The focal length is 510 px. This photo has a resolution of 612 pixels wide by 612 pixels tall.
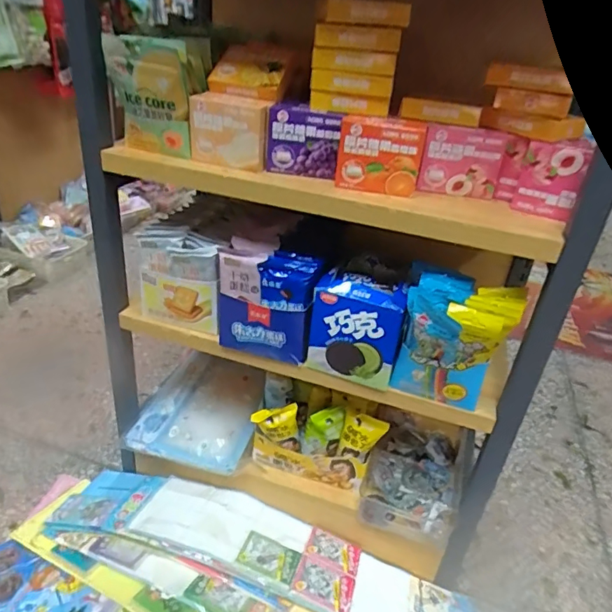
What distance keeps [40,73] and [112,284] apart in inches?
48.40

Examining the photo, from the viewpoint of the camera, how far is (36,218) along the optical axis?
1.70 meters

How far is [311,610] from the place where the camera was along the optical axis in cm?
71.9

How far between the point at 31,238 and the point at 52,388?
70.7cm

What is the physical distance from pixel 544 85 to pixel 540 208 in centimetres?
13.1

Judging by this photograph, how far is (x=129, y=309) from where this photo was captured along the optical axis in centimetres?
78.5

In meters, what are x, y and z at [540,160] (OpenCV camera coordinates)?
(0.260, -0.161, 0.561)

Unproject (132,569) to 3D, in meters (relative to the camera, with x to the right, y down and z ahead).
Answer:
(-0.258, 0.392, 0.753)

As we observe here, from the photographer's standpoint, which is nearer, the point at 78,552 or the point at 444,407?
the point at 444,407

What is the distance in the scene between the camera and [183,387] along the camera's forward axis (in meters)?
0.97

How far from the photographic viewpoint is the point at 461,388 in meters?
0.64

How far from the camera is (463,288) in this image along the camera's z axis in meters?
0.59

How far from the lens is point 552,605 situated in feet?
2.77

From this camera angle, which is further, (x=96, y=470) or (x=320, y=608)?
(x=96, y=470)

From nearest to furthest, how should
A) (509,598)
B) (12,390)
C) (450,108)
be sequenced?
(450,108) < (509,598) < (12,390)

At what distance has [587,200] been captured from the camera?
0.50 meters

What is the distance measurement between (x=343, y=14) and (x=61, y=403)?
3.206 ft

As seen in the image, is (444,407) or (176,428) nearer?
(444,407)

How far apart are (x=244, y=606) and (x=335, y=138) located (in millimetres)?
647

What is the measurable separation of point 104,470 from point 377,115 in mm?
801

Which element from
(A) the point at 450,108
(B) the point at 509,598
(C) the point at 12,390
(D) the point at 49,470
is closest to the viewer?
(A) the point at 450,108

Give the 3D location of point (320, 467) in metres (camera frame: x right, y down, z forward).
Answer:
(0.023, 0.261, 0.820)

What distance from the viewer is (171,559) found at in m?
0.76
